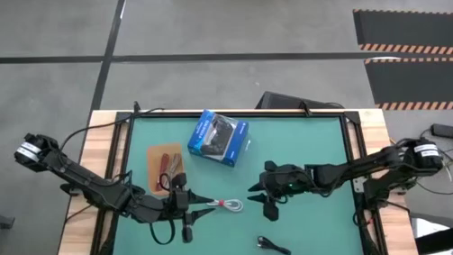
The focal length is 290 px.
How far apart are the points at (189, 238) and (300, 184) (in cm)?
32.4
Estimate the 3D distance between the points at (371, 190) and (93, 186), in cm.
80.5
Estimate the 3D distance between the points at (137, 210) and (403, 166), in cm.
63.5
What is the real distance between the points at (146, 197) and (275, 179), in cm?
36.4
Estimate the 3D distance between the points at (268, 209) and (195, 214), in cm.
21.0
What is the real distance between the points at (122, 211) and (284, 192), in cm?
44.8
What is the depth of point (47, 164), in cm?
66.7
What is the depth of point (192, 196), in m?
0.78
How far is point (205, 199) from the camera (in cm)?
80.0
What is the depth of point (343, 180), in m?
0.78
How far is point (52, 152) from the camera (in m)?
0.68
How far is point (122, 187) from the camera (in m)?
0.73
